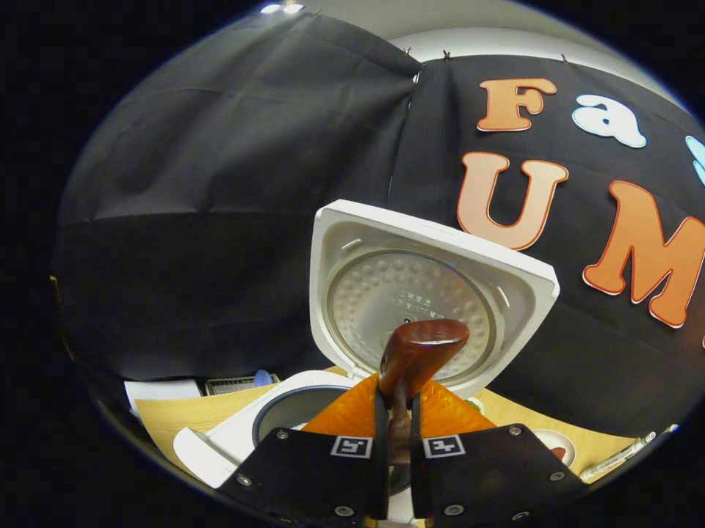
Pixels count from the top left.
Which one is less deep in the scene, the surface at (198,257) or the surface at (575,224)?
The surface at (575,224).

Relative to the camera, is the surface at (491,348) nearer than the surface at (272,224)? Write 1 for yes and 0 for no.
1

Camera-to-surface at (581,294) range?
33.1 cm.

If I'm looking through this camera, how far away is the surface at (478,230)?
53.5 cm.

Give me the direct distance from the surface at (198,257) to the surface at (208,320).
27.7 cm.

